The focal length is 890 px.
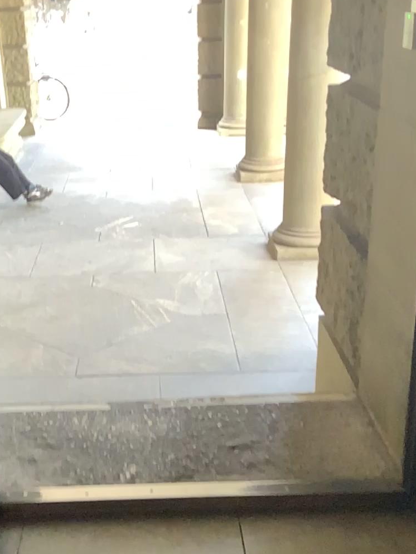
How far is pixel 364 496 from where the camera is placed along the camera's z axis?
2502mm

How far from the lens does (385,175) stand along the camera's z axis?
2.98 meters

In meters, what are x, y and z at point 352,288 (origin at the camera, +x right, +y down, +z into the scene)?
(0.54, 0.05, 3.42)

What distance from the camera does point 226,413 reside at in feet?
9.99

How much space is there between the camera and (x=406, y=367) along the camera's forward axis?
2.50 m

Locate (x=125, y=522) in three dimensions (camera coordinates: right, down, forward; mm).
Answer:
(-227, 685, 2429)

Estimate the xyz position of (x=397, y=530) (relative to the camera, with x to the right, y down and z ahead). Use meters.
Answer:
(0.52, 0.69, 2.40)

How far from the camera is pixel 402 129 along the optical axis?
8.71 ft

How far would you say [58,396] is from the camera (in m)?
4.89

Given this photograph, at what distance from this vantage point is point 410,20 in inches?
97.0

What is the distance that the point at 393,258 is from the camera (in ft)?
9.27

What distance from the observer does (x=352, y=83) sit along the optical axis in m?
3.36
